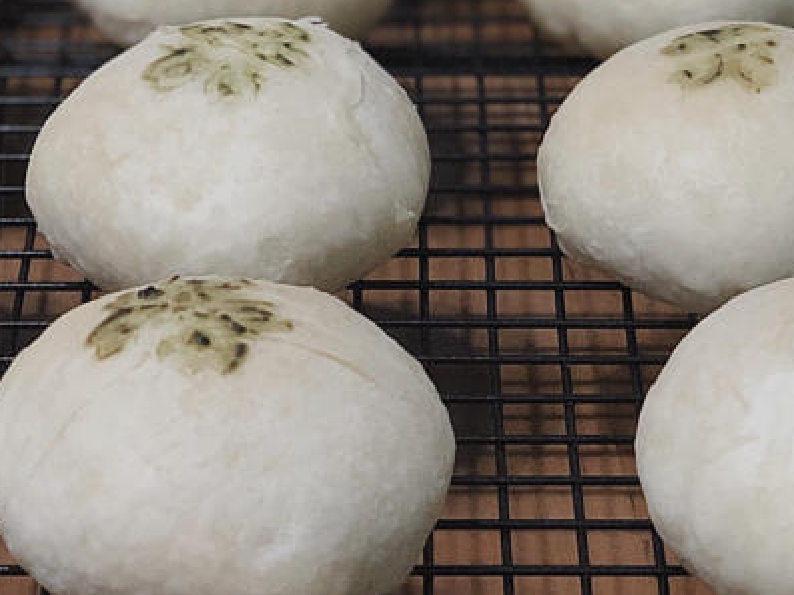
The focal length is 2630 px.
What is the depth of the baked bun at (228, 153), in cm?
37.5
